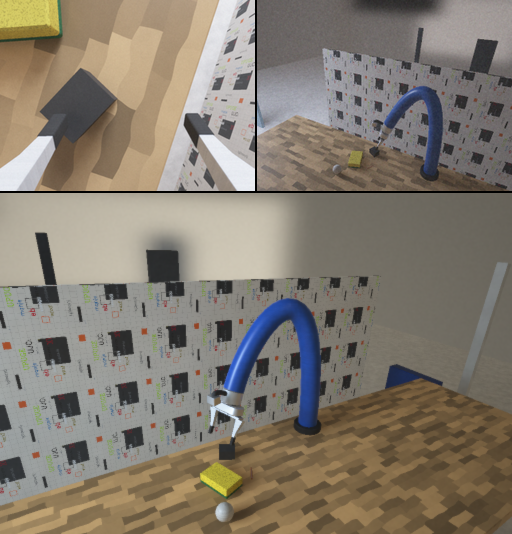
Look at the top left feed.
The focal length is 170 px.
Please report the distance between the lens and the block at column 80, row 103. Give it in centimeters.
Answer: 12.8 cm
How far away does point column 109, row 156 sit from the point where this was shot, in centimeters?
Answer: 15.6 cm
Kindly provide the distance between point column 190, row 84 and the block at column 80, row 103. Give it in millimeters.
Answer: 94 mm
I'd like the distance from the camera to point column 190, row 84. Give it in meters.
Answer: 0.152 m
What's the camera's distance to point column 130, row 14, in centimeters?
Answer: 15.3 cm
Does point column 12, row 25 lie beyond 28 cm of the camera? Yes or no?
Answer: no
